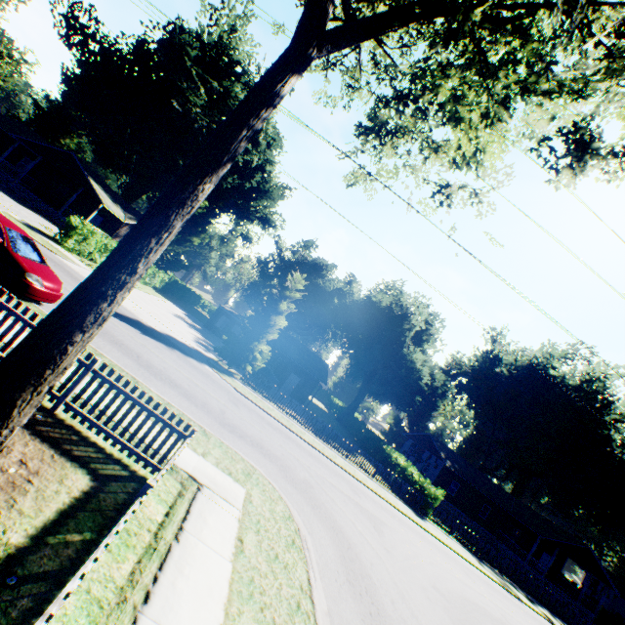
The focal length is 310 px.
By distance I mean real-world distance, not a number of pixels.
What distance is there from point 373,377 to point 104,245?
36.0 meters

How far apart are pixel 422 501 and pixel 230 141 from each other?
27153 millimetres

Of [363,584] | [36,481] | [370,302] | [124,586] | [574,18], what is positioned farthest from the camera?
[370,302]

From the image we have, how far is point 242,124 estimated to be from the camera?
5129 millimetres

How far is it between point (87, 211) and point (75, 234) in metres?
17.7

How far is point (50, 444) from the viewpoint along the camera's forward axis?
5445mm

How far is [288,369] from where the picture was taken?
35.5 meters

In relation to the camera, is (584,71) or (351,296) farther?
(351,296)

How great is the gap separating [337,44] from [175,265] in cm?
4630

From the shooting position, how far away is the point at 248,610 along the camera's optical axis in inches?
197

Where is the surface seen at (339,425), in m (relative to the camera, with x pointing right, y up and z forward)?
(3.76, -15.79, 43.75)

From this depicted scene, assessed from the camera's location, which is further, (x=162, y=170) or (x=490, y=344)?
(x=490, y=344)

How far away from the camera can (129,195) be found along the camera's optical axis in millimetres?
44312

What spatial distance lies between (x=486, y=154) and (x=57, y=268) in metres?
19.6

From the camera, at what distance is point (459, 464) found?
40.3 meters

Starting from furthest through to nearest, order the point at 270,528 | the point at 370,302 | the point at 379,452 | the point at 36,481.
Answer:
the point at 370,302 > the point at 379,452 > the point at 270,528 > the point at 36,481

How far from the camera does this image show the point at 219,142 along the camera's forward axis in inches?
197

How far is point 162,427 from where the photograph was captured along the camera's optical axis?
21.6ft

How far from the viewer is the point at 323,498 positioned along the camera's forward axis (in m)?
12.4

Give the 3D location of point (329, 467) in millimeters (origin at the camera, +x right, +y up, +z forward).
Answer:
(974, -8823, 17812)

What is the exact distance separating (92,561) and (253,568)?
160 inches

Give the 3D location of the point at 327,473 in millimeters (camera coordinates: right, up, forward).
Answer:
(790, -8386, 16312)

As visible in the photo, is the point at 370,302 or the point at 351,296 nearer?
the point at 370,302
